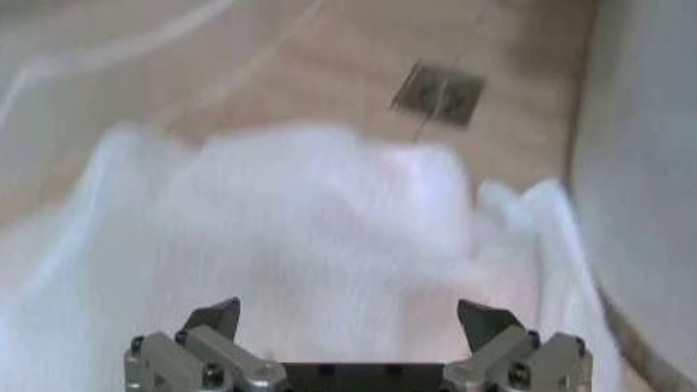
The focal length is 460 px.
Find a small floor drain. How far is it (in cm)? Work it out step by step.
Pixel: (444, 94)
Endpoints: (404, 85), (476, 103)
Span in pixels = √((476 - 404)² + (103 - 85)²) = 74 px
Real span ≈ 9.9 cm
Distance = focal length × real span / span in pixels = 460 × 9.9 / 74 = 61.5 cm
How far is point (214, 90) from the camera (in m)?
0.65
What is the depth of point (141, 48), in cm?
56.7
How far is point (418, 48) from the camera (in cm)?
70.0
